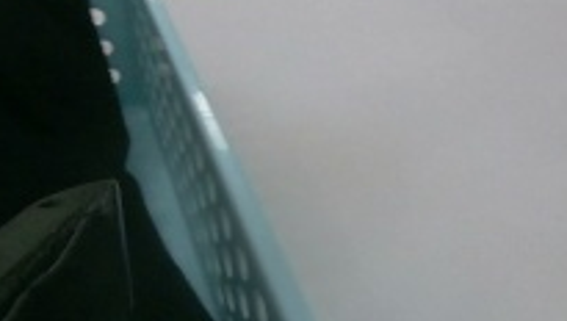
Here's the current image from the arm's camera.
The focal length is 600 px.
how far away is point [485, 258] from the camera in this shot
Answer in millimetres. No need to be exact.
245 millimetres
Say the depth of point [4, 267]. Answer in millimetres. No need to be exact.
72 millimetres
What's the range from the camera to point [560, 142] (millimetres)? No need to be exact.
302 millimetres
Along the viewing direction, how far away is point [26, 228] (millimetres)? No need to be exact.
82 millimetres
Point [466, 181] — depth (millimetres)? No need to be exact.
281 millimetres
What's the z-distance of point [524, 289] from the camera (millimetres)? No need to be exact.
233 millimetres
